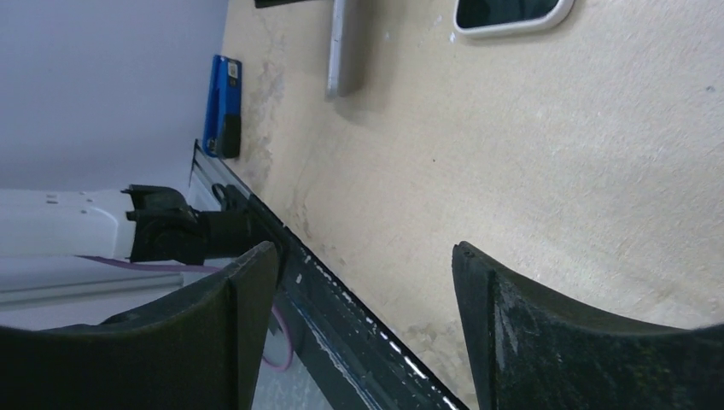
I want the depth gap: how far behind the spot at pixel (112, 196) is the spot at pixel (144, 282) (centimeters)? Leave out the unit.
34.7
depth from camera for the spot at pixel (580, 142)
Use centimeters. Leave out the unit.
19.9
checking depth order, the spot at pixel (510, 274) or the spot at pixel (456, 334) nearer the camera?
spot at pixel (510, 274)
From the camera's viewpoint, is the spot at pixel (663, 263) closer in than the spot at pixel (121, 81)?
yes
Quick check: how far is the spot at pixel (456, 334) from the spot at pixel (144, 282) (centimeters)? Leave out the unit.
69.3
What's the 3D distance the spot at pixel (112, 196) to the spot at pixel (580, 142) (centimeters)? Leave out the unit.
42.5
